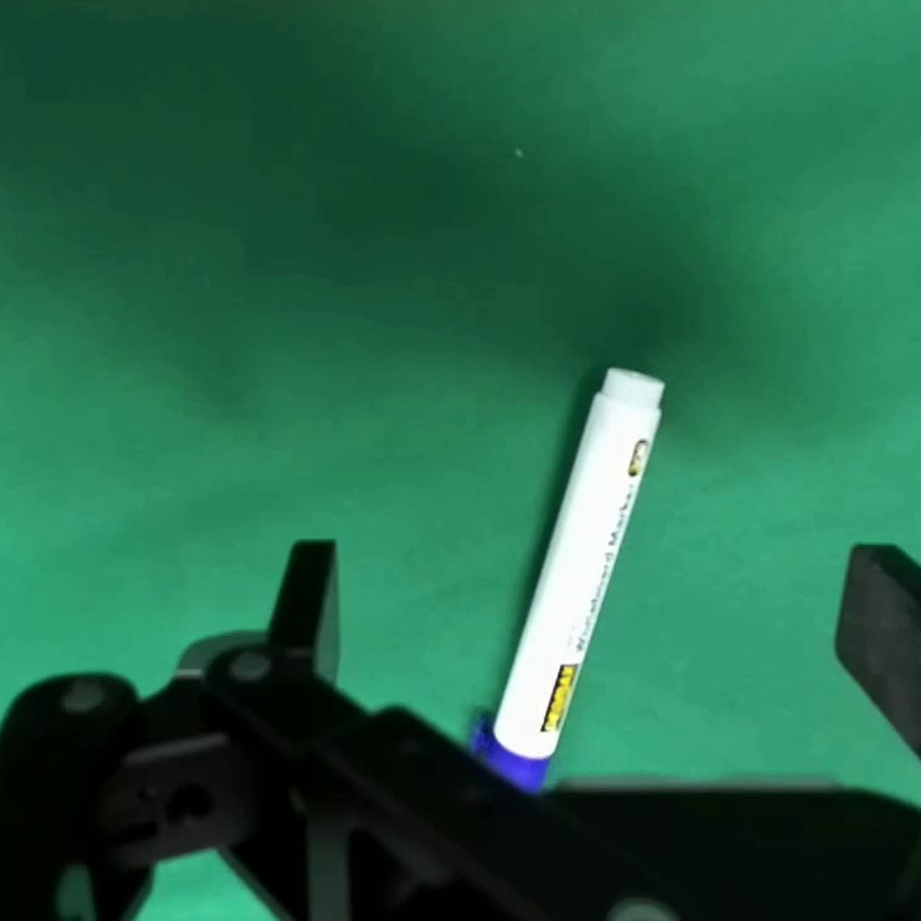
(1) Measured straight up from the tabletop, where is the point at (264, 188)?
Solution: around 0.0 centimeters
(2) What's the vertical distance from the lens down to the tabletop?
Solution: around 21.5 centimeters
